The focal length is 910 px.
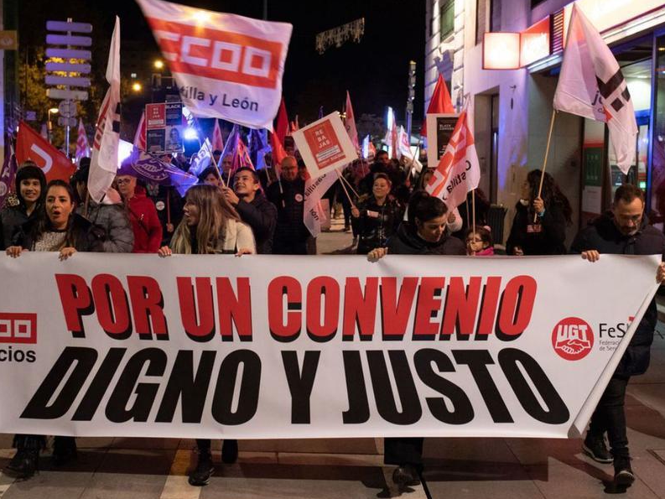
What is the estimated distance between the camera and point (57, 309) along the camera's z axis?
5.36 m

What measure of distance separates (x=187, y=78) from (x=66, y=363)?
2.28 metres

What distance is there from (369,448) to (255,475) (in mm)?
926

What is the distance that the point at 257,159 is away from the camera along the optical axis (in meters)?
19.4

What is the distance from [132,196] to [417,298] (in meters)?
4.17

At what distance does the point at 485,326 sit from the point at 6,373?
2.83 meters

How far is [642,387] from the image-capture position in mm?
7729

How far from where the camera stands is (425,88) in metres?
32.5

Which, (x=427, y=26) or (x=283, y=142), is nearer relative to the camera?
(x=283, y=142)

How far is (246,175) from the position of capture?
8.23m

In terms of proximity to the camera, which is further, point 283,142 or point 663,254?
point 283,142

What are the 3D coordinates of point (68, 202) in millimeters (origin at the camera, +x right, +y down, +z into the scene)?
(-1653, -294, 5676)

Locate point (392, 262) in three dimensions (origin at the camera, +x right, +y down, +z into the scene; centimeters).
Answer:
(35, 7, 531)

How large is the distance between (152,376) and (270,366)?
698 mm

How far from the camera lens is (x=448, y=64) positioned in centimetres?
2633

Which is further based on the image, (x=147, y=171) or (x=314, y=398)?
(x=147, y=171)

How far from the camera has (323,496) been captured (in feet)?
17.2

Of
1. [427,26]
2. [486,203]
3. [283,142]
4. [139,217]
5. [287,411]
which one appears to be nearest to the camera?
[287,411]

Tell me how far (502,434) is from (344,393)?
0.94 meters

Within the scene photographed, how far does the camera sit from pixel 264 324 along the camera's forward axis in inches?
210

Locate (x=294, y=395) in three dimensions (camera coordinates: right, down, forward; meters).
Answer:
(-0.22, 0.85, 5.33)

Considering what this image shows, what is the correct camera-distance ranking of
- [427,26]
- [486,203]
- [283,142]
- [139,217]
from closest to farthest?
[139,217] < [486,203] < [283,142] < [427,26]

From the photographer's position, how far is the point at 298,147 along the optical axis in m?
9.69
